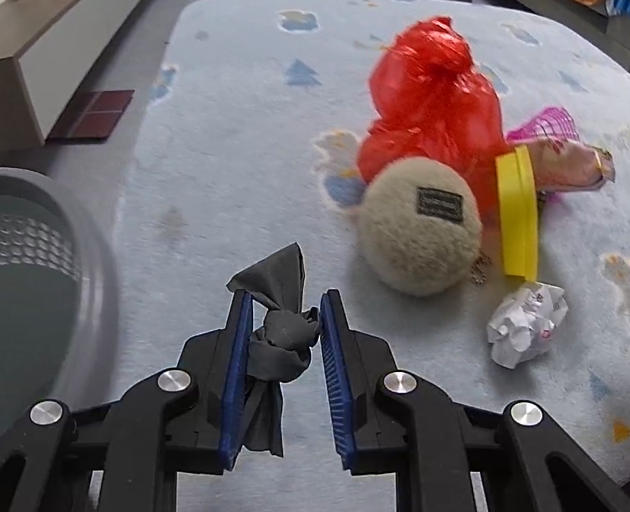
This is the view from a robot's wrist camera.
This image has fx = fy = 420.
how far away is the beige plush ball at <420, 239> from the camera in this shot
Answer in centimetres. Just the number.
19.8
Measure the straight-line distance from the red plastic bag at <430, 109> to the pale blue fleece table cover at <252, 123>. Answer in centimetres. Just the number.
14.5
What's the length of the vector from the knotted dark grey scrap at <280, 341> to the crumpled white paper ball at <525, 321> (centimetres)? Just the number.
13.2
Which of the pink wrapper at <570, 167> and the knotted dark grey scrap at <280, 341> is at the greater distance from the camera?
pink wrapper
